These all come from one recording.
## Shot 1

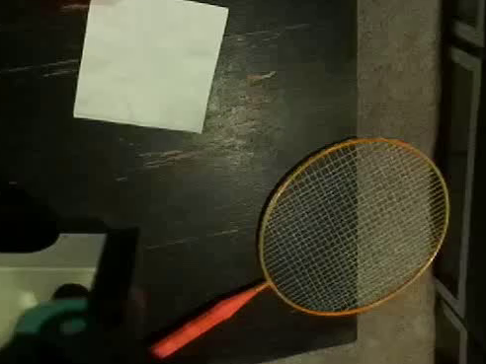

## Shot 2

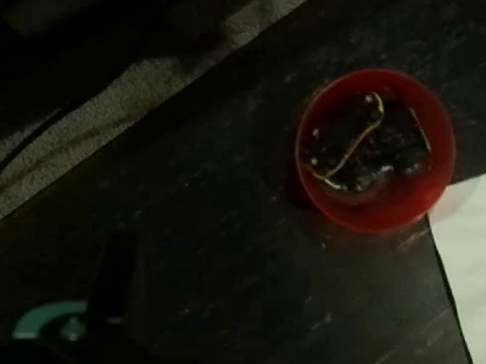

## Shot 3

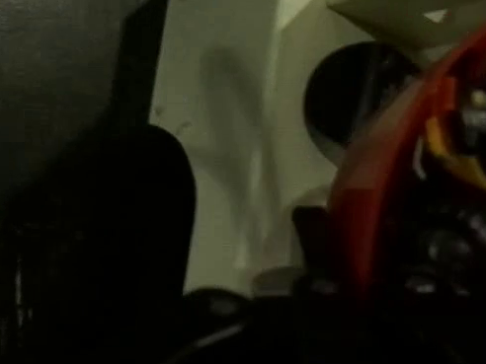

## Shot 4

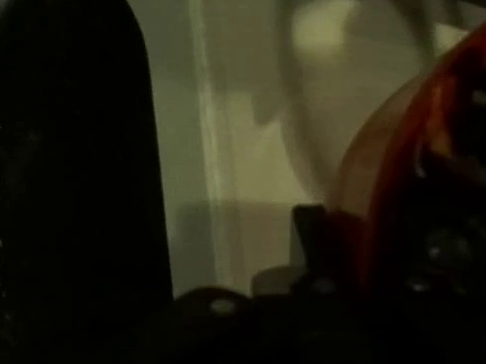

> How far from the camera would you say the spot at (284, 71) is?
9.0 in
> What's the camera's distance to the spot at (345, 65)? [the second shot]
22.9 in
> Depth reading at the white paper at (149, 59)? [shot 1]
34.7 in
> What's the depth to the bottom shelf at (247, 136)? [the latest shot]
8.7 in
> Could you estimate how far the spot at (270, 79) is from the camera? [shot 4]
8.9 in
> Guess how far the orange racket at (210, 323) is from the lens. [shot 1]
41.0 in
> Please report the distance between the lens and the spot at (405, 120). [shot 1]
59.0 in
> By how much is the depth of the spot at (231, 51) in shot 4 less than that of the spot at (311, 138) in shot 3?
3.7 in
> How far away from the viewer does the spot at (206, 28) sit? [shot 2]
39.9 in
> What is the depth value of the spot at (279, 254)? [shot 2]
22.7 in
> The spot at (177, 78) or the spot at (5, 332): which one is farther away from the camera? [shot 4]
The spot at (5, 332)
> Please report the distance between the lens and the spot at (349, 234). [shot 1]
42.3 in
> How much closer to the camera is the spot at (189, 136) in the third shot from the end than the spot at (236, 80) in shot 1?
14.0 in
